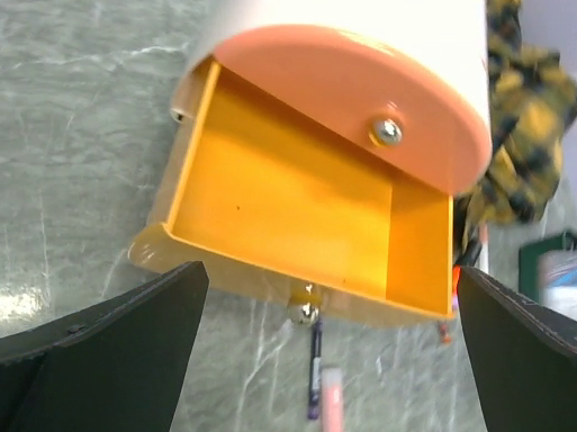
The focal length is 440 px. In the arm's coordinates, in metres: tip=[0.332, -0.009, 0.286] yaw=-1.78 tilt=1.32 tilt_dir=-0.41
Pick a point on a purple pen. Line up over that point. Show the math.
Purple pen: pixel (313, 394)
Spot straight below the gripper: (136, 338)
Offset right in the image ≈ 0.170 m
Offset up in the image ≈ -0.041 m
Image right, in the arm's axes = (cos(yaw), sin(yaw)) = (cos(-1.78), sin(-1.78)) = (-0.208, -0.978)
Image up, in the arm's axes = (-sin(yaw), cos(yaw)) = (0.978, -0.208)
Move = offset right × image right + offset up × image up = 0.170 × (-0.208, -0.978) + (-0.041) × (0.978, -0.208) = (-0.075, -0.158) m
Goal = tip + move = (0.332, -0.009) + (-0.075, -0.158) = (0.257, -0.167) m
Distance to move = √((-0.075)² + (-0.158)²) = 0.175 m
Already lined up (within 0.02 m)? 0.175 ≥ 0.02, so no
